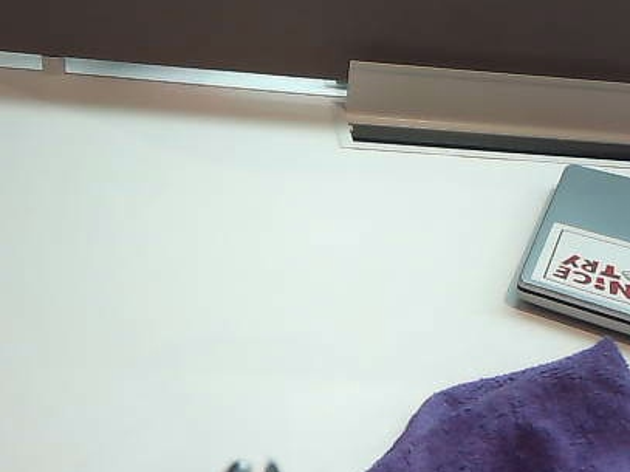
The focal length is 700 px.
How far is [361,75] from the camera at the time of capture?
735 mm

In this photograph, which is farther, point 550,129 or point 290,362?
point 550,129

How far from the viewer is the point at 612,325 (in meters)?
0.422

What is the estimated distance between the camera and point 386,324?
1.364 ft

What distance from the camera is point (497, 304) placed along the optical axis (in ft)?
1.463

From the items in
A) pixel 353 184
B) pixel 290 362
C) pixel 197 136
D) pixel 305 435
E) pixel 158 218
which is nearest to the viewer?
pixel 305 435

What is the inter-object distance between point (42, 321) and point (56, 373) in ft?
0.152

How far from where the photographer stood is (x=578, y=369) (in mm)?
316

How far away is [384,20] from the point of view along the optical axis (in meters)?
0.734

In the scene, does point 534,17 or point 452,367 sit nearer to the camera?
point 452,367

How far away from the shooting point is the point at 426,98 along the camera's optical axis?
0.746m

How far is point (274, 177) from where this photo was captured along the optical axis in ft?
1.912

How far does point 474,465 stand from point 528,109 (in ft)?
1.802

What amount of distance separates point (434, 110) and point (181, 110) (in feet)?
0.875

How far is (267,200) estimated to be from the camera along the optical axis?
543 millimetres

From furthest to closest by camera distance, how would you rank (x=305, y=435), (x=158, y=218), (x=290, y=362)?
(x=158, y=218)
(x=290, y=362)
(x=305, y=435)

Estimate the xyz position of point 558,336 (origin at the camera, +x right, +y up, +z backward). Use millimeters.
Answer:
(145, -60, -421)

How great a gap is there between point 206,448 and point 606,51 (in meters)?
0.645

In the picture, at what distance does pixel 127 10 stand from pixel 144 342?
18.15 inches

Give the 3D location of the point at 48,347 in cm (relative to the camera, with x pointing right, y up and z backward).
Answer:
(-13.8, -5.7, -36.9)

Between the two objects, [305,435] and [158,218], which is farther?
[158,218]

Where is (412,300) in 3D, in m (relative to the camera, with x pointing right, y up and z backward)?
(0.061, -0.041, -0.440)

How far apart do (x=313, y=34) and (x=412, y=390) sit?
1.572 feet
